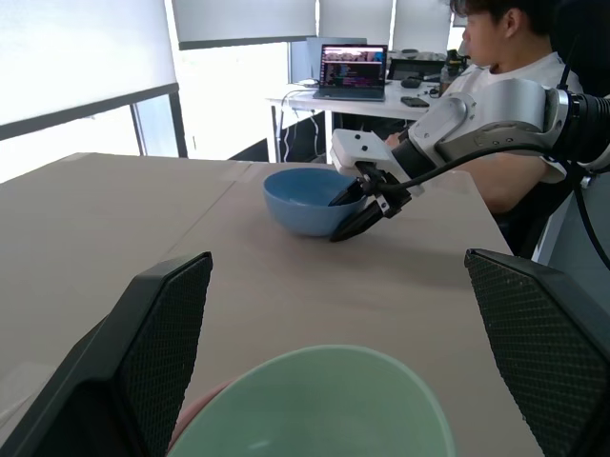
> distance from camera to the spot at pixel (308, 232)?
About 445 mm
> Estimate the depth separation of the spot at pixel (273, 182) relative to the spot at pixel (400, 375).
About 319 mm
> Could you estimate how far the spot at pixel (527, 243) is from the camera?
About 851 mm
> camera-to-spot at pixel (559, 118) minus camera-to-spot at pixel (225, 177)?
About -340 mm
